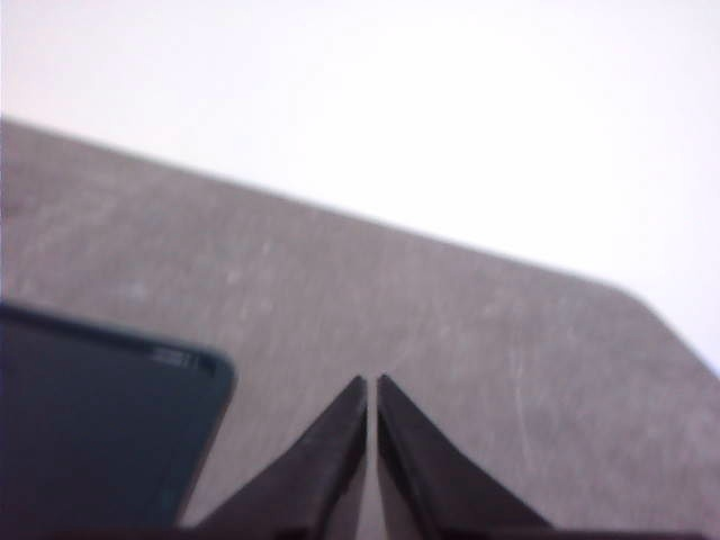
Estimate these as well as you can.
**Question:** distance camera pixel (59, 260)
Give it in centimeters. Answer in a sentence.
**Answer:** Pixel (59, 260) lies at roughly 42.3 centimeters from the camera.

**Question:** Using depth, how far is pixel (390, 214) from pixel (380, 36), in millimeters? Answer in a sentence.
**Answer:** In the real scene, pixel (390, 214) and pixel (380, 36) are separated by 233 millimeters, point to point.

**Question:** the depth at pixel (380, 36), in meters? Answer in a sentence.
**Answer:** In this image, the depth of pixel (380, 36) is roughly 0.625 meters.

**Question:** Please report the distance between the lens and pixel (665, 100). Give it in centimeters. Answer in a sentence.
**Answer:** From where the picture was taken, pixel (665, 100) is about 64.4 centimeters away.

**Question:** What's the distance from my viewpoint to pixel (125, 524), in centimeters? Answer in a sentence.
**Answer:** Pixel (125, 524) lies at roughly 23.7 centimeters from the camera.

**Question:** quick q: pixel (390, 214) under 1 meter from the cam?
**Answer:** Yes

